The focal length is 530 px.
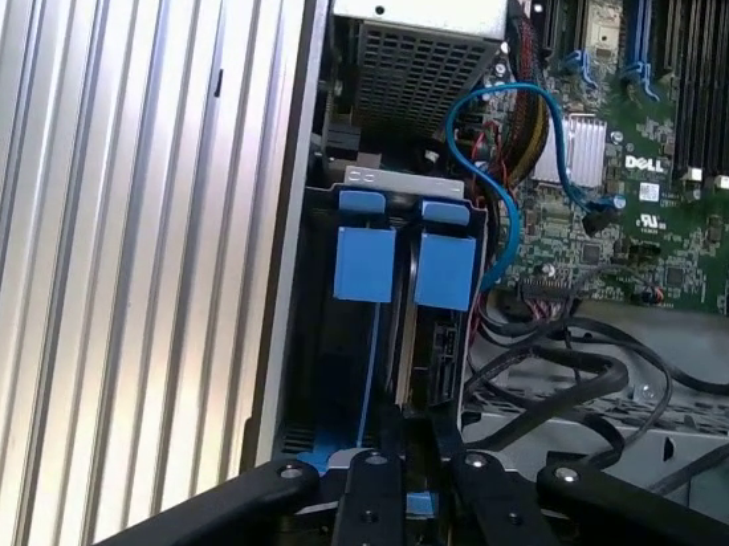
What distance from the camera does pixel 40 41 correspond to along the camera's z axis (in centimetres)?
32.8

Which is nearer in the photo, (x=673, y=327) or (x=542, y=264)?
(x=542, y=264)

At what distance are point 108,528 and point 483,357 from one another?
25.3 centimetres

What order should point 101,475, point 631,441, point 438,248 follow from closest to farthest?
point 438,248 → point 631,441 → point 101,475

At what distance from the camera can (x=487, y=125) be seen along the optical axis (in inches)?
12.01

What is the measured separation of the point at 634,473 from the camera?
0.251 m

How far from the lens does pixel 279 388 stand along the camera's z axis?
6.86 inches

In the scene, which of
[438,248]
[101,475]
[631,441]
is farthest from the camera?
[101,475]

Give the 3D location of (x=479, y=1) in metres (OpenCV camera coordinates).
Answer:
(0.041, -0.097, 0.185)

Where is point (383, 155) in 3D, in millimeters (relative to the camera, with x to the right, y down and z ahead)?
(12, -72, 323)

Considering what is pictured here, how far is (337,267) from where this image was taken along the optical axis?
0.187 meters

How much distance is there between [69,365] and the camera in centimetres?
32.0

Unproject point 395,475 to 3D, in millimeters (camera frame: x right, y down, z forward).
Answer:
(6, 39, 102)

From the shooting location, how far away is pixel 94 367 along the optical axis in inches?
12.67

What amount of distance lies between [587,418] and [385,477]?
182 mm

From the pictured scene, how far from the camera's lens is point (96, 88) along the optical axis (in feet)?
1.084

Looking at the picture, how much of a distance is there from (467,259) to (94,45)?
28.8 cm

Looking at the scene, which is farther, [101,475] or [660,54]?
[660,54]

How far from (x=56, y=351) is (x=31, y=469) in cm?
7.1

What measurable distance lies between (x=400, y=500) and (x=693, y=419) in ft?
0.879

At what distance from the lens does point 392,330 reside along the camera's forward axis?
0.679 feet
